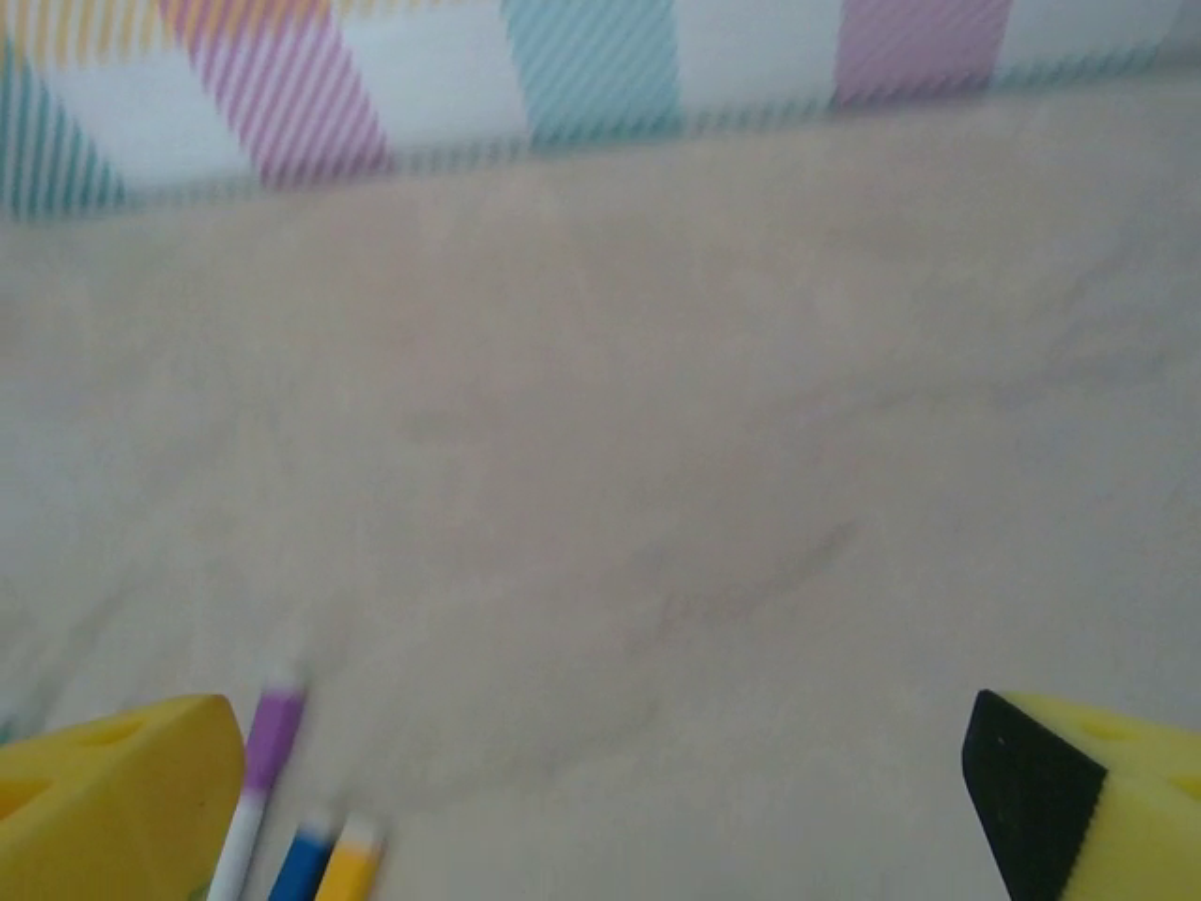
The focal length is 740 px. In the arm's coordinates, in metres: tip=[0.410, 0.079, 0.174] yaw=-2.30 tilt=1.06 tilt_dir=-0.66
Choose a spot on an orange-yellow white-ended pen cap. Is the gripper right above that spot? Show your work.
Orange-yellow white-ended pen cap: at (357, 855)
Spot straight below the gripper: (673, 860)
Offset right in the image: about -0.098 m
Offset up in the image: about 0.001 m
Image right, in the arm's axes = (cos(yaw), sin(yaw)) = (cos(-2.30), sin(-2.30)) = (-0.666, -0.746)
Image up, in the arm's axes = (-sin(yaw), cos(yaw)) = (0.746, -0.666)
Move = offset right * image right + offset up * image up = -0.098 * (-0.666, -0.746) + 0.001 * (0.746, -0.666) = (0.066, 0.072) m
New position = tip + move = (0.410, 0.079) + (0.066, 0.072) = (0.476, 0.151) m
Distance to move = sqrt(0.066^2 + 0.072^2) = 0.098 m
Lined up (within 0.02 m)? 0.098 >= 0.02, so no
